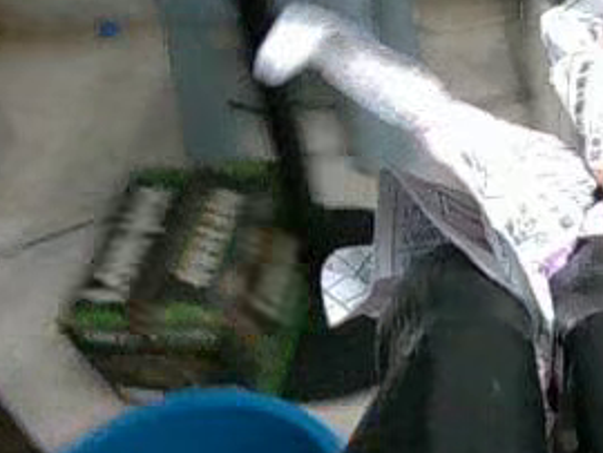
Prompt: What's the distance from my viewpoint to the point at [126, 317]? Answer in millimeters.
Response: 923 mm.

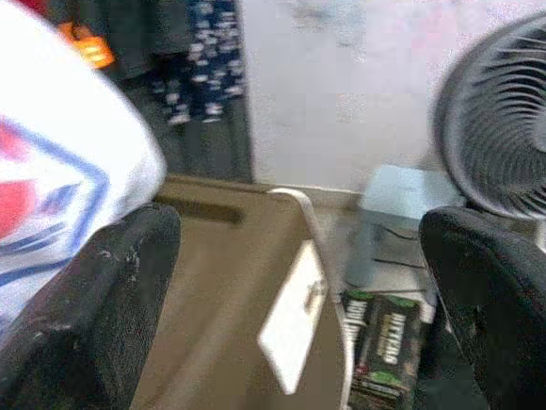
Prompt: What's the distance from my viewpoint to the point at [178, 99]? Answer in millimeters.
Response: 891 mm.

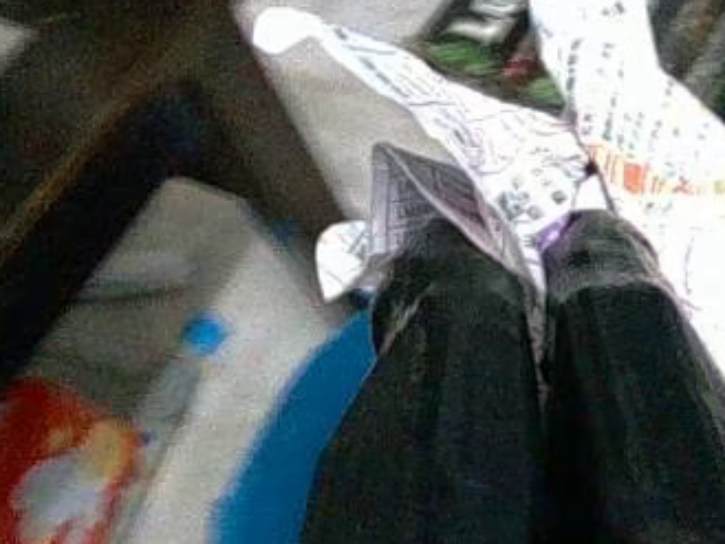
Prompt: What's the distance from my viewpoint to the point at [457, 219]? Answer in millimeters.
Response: 87 mm.

